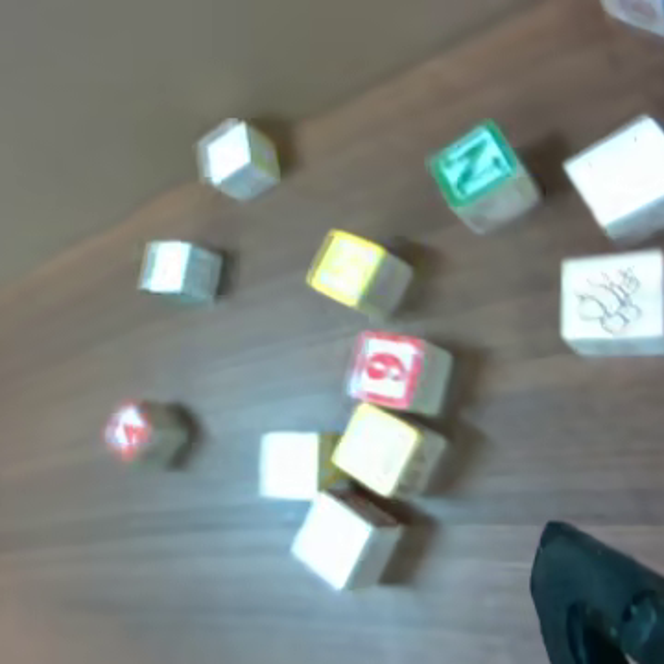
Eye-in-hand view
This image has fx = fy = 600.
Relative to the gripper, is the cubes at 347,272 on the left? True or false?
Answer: False
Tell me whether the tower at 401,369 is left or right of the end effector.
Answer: Right.
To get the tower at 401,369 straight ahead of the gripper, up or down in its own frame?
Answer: The gripper should go down.
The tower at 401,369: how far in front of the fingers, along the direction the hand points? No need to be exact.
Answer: 15 cm in the pointing direction.
